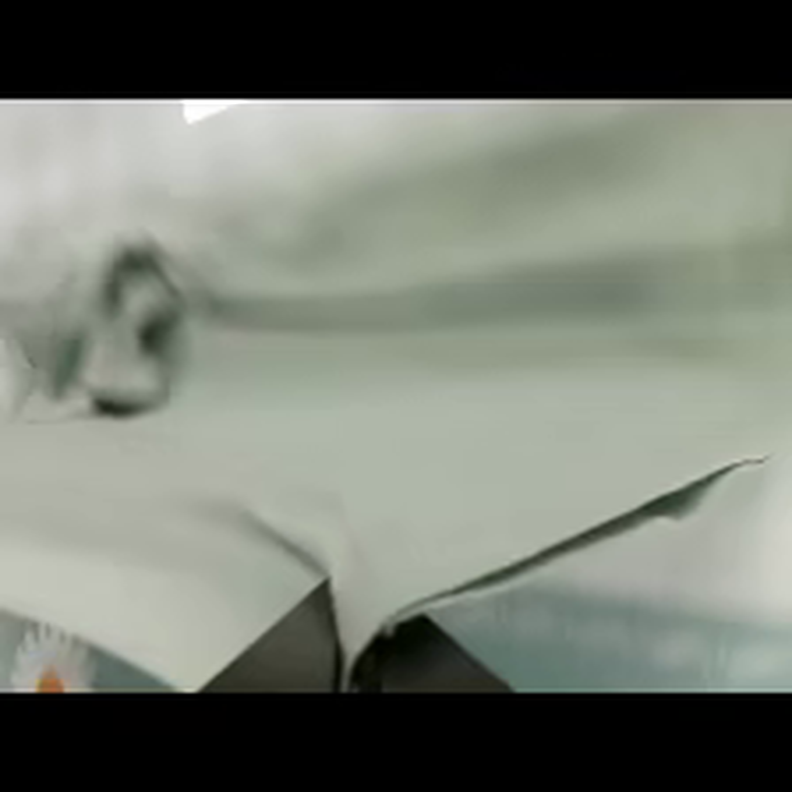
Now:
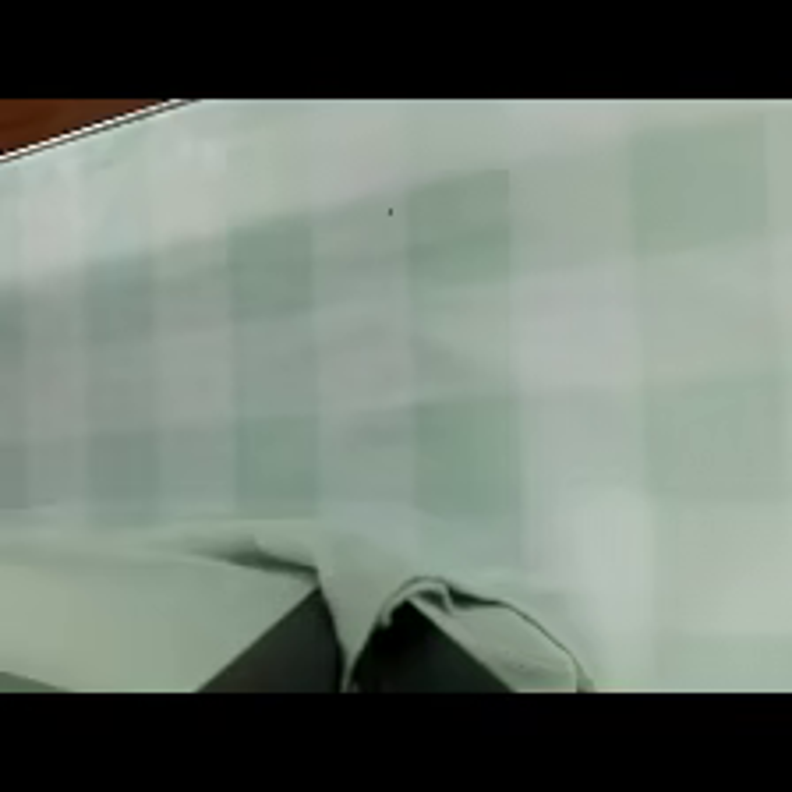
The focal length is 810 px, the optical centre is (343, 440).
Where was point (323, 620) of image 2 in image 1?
on the gripper
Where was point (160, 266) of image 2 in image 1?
out of view
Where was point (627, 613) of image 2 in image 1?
out of view
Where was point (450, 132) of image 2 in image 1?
out of view
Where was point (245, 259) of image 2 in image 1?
out of view
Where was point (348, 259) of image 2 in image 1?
out of view
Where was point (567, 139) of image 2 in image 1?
out of view
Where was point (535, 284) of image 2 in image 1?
out of view
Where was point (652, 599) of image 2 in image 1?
out of view
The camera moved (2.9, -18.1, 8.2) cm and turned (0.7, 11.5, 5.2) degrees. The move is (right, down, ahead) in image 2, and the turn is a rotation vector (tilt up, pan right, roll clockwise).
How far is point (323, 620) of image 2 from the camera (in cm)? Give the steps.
Same point in image 1: it moves with the camera, so can't triangulate
Depth ≈ 16.4 cm
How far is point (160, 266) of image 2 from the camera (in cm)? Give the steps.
Same point in image 1: out of view, so can't triangulate
Depth ≈ 35.5 cm
